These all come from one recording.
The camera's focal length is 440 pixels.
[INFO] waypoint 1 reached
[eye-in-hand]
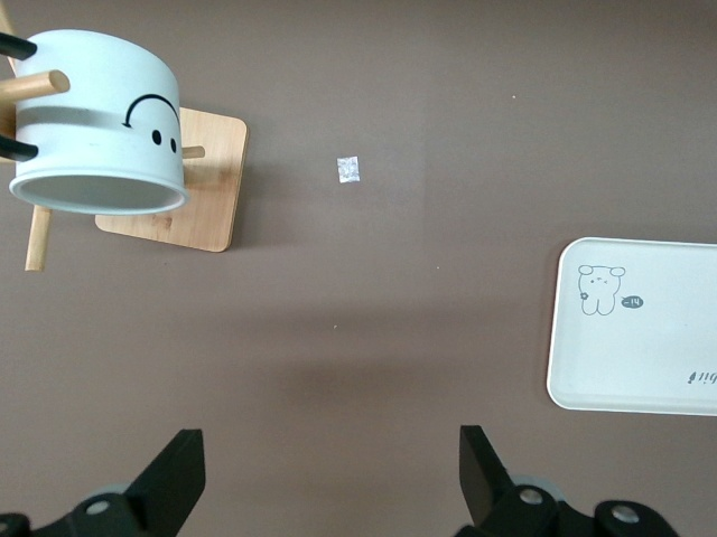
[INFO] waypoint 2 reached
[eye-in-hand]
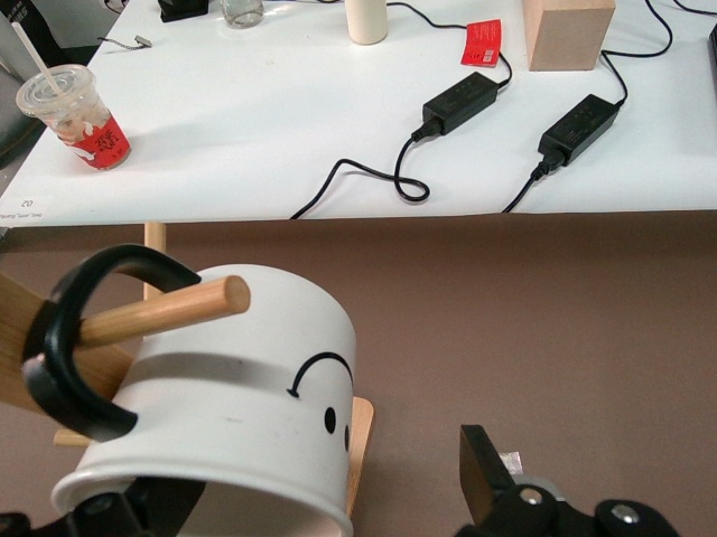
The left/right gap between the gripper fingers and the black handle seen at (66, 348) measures 2.7 inches left.
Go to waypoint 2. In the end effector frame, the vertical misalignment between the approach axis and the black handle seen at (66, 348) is 1.8 inches up.
